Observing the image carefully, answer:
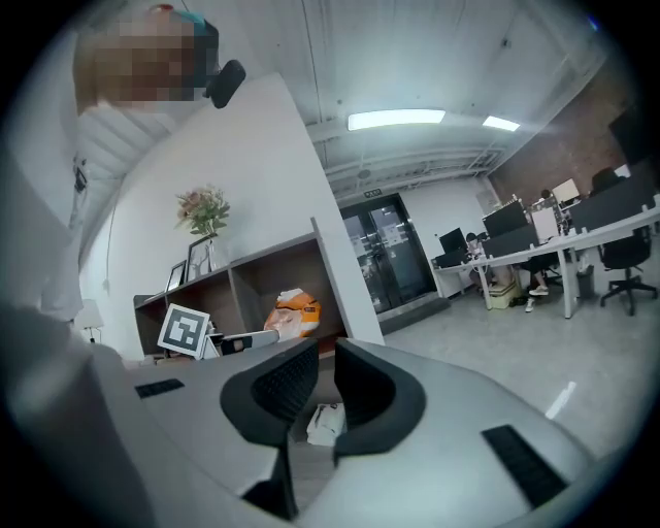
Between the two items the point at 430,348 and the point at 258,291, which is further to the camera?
the point at 430,348

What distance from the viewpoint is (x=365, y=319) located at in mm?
466

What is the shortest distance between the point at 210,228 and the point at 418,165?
368.3 centimetres

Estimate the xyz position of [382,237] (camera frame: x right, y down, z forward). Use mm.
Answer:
(1149, -539, 3264)

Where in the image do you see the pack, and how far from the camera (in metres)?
(292,311), 0.302 metres

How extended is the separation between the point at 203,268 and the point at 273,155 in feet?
1.816

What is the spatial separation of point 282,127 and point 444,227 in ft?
12.617

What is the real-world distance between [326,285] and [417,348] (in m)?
2.372

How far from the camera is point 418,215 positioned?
3214 millimetres

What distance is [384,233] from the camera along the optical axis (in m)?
3.272

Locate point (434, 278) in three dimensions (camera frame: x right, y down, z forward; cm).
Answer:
(230.2, 35.9, 301.9)

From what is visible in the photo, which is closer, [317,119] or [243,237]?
[243,237]

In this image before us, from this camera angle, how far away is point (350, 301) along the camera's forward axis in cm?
47.6

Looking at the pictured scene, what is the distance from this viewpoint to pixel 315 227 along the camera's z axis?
0.385m

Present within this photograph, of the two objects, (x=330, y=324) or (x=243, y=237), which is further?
(x=243, y=237)

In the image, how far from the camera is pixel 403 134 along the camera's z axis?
183.5cm

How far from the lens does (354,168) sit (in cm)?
228.9

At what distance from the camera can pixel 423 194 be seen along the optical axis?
3.251m
